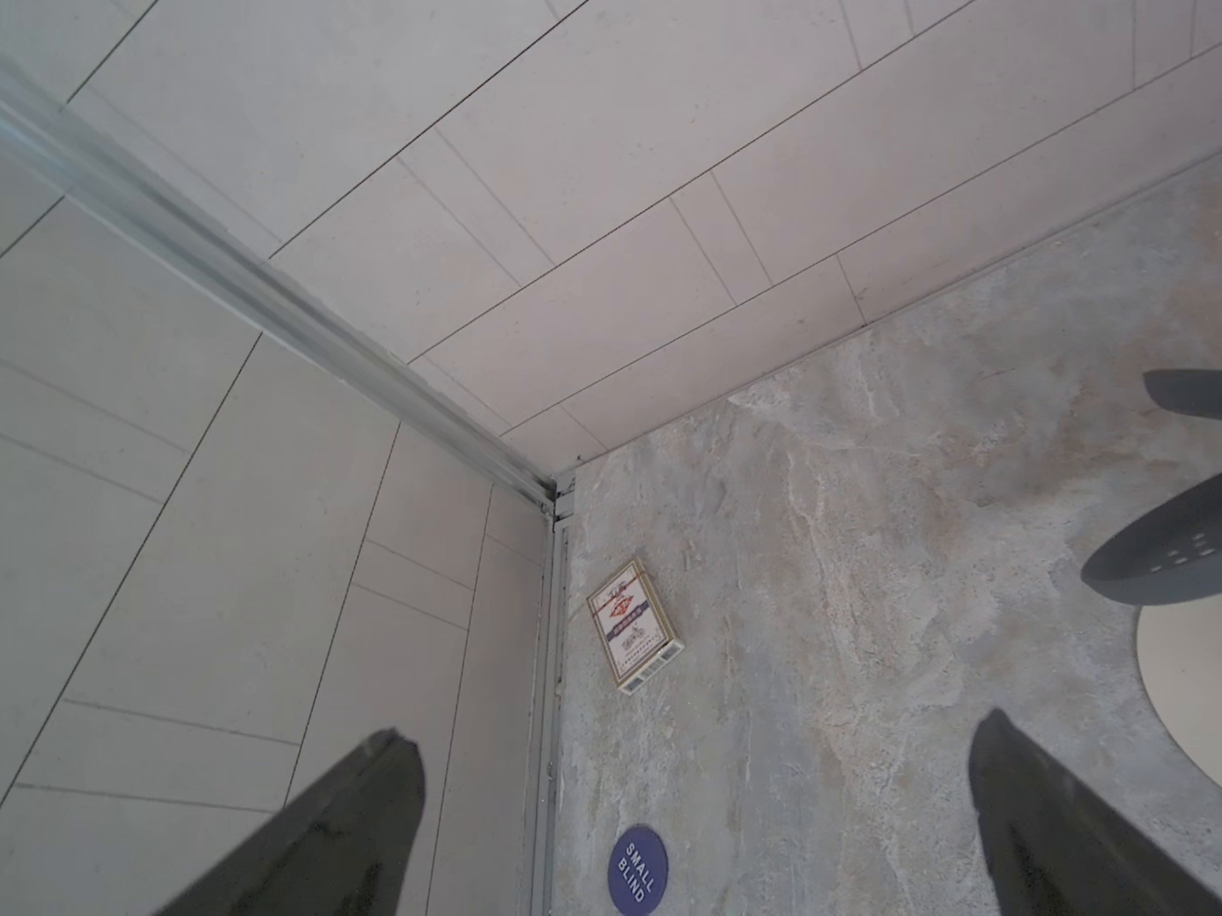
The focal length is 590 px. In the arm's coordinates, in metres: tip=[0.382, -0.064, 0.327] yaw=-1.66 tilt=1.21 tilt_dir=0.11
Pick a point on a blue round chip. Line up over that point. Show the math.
Blue round chip: pixel (637, 865)
Going straight down, the gripper lands at: (989, 877)
Error right in the picture ≈ -0.222 m
Error up in the picture ≈ 0.014 m
Picture right, in the arm's axes = (cos(yaw), sin(yaw)) = (cos(-1.66), sin(-1.66)) = (-0.089, -0.996)
Picture up, in the arm's axes = (-sin(yaw), cos(yaw)) = (0.996, -0.089)
Move = error right * picture right + error up * picture up = -0.222 * (-0.089, -0.996) + 0.014 * (0.996, -0.089) = (0.034, 0.220) m
Goal = tip + move = (0.382, -0.064) + (0.034, 0.220) = (0.416, 0.156) m
Distance to move = sqrt(0.034^2 + 0.220^2) = 0.223 m
Lined up before moving (within 0.02 m)? 0.223 >= 0.02, so no
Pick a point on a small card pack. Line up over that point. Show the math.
Small card pack: pixel (633, 623)
Going straight down, the gripper lands at: (989, 877)
Error right in the picture ≈ -0.223 m
Error up in the picture ≈ 0.163 m
Picture right, in the arm's axes = (cos(yaw), sin(yaw)) = (cos(-1.66), sin(-1.66)) = (-0.089, -0.996)
Picture up, in the arm's axes = (-sin(yaw), cos(yaw)) = (0.996, -0.089)
Move = error right * picture right + error up * picture up = -0.223 * (-0.089, -0.996) + 0.163 * (0.996, -0.089) = (0.182, 0.208) m
Goal = tip + move = (0.382, -0.064) + (0.182, 0.208) = (0.564, 0.144) m
Distance to move = sqrt(0.182^2 + 0.208^2) = 0.276 m
Lined up before moving (within 0.02 m)? 0.276 >= 0.02, so no
